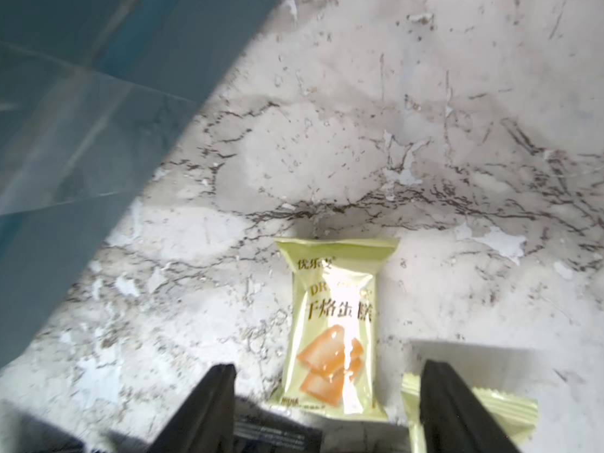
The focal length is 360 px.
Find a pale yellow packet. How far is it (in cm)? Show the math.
Location: (329, 367)
Edges: (332, 417), (337, 240)
Span in the image = sqrt((337 - 332)**2 + (417 - 240)**2) = 177 px
Physical span ~ 7.4 cm
Depth = focal length * physical span / span in the image = 360 * 7.4 / 177 = 15.1 cm
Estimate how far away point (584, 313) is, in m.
0.168
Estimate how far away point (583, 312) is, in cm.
16.8
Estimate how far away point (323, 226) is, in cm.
17.3
